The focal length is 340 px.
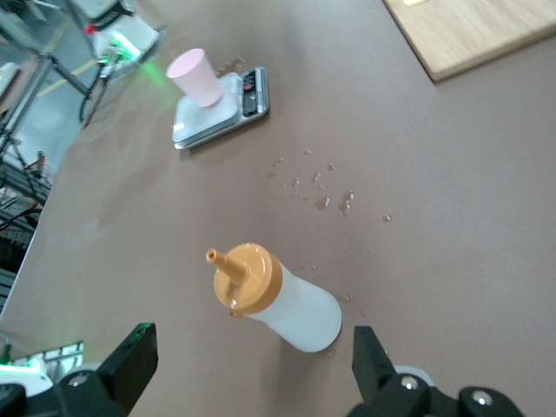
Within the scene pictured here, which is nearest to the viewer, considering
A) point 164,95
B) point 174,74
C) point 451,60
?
point 451,60

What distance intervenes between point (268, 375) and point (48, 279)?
529mm

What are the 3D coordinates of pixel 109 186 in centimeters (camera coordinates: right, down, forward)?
(-37.6, -5.2, 73.5)

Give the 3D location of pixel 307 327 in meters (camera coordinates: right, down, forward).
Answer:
(0.027, 0.112, 0.322)

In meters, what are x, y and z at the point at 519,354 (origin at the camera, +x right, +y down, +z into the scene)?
(0.208, 0.126, 0.290)

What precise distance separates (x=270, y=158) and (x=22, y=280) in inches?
23.22

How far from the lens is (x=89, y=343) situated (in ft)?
1.71

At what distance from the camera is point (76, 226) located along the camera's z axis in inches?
27.94

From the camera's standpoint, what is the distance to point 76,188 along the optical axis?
0.80 meters

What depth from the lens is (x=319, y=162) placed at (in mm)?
505

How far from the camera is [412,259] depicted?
0.37 metres

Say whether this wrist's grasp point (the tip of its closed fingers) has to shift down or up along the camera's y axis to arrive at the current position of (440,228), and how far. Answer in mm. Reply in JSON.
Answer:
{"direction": "up", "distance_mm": 39}

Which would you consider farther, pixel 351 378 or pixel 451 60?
pixel 451 60

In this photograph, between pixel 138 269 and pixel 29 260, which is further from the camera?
pixel 29 260

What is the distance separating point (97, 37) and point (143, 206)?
70.5 centimetres

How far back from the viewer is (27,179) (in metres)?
1.44

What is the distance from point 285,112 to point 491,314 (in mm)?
439

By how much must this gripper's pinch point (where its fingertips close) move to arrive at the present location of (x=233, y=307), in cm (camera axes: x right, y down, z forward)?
(-2.5, 1.4, 8.9)

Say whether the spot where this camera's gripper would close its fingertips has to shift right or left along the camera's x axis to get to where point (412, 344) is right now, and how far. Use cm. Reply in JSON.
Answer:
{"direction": "right", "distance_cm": 14.1}

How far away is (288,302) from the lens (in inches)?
11.00

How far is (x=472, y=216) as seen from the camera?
367 millimetres

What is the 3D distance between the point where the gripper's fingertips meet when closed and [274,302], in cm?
9.9

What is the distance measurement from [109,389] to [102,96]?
3.686 feet

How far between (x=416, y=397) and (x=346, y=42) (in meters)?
0.66

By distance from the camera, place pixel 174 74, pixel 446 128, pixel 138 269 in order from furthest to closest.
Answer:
pixel 174 74 > pixel 138 269 > pixel 446 128

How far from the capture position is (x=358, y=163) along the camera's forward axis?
0.47 metres

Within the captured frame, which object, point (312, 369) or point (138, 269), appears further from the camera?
point (138, 269)
